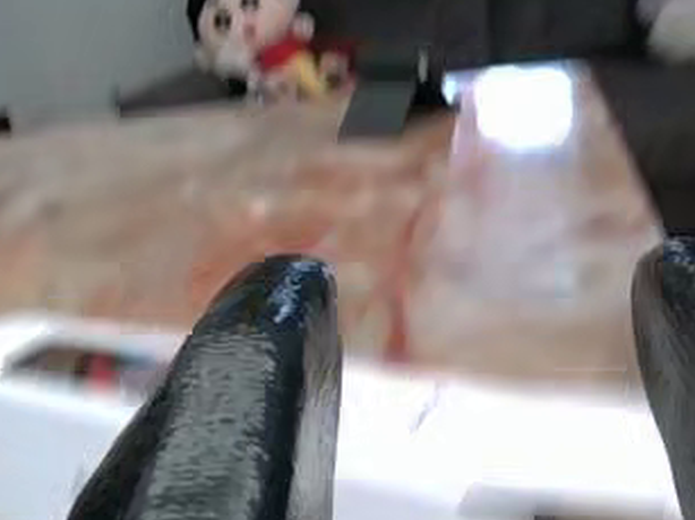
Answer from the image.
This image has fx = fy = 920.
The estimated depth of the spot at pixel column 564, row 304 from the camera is 45.6 cm.
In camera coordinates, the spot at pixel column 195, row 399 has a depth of 6.4 cm.
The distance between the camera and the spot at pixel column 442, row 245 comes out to 55.5 cm.
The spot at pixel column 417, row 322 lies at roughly 46.4 cm from the camera.
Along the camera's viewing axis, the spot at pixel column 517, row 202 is 60.8 cm out.
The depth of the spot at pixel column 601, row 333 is 42.1 cm.
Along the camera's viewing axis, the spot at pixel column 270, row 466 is 6.1 cm out.
